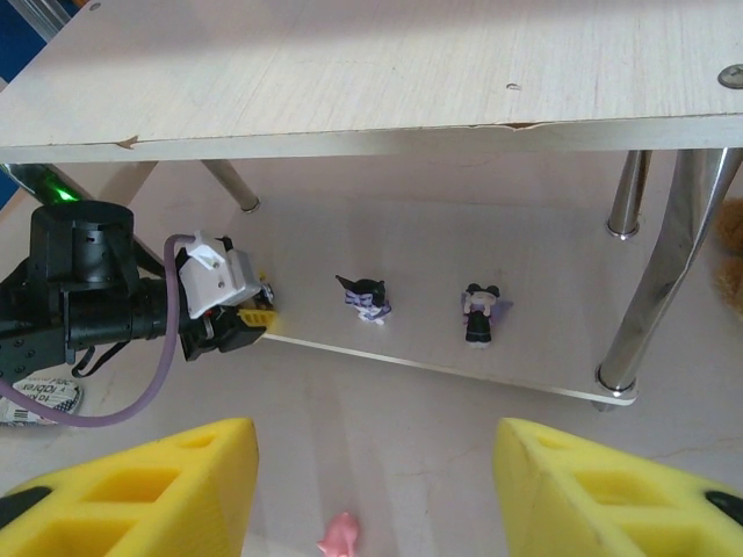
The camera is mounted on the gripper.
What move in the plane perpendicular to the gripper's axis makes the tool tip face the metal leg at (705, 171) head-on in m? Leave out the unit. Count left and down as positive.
(-0.136, -0.028)
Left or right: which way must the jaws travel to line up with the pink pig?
left
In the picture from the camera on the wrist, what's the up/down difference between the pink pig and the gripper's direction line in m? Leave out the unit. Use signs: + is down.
+0.333
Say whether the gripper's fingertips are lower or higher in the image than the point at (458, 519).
higher
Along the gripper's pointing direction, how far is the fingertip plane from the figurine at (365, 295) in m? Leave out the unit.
0.324
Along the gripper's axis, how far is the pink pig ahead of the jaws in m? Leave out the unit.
0.203
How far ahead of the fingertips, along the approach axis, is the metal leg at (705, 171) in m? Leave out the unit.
0.119
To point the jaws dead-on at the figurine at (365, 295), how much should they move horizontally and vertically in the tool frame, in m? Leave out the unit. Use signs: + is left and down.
(+0.009, +0.144)
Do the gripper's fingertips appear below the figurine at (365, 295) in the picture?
yes
